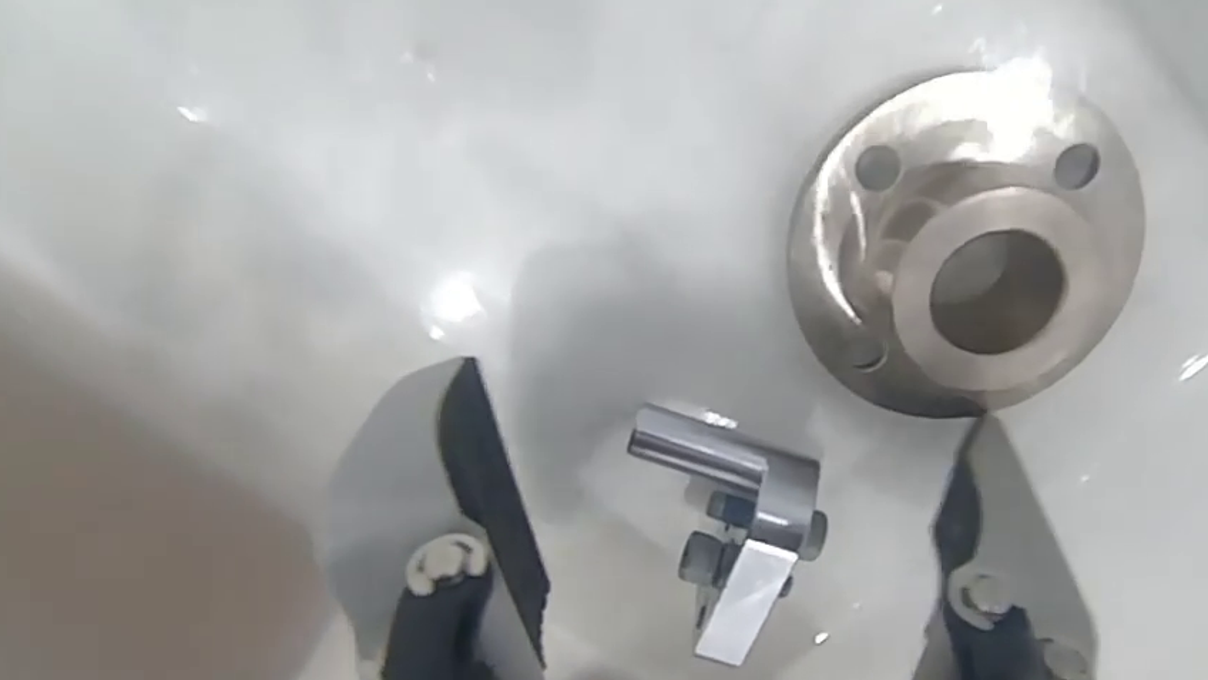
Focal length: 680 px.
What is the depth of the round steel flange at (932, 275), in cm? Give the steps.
True size ≈ 5.8 cm
Endpoints: (834, 374), (1097, 111)
Apparent size = √((1097 - 834)² + (374 - 111)²) = 372 px
Depth = focal length × true size / apparent size = 680 × 5.8 / 372 = 10.6 cm
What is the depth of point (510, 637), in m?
0.089
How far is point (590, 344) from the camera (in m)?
0.125
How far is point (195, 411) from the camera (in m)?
0.132
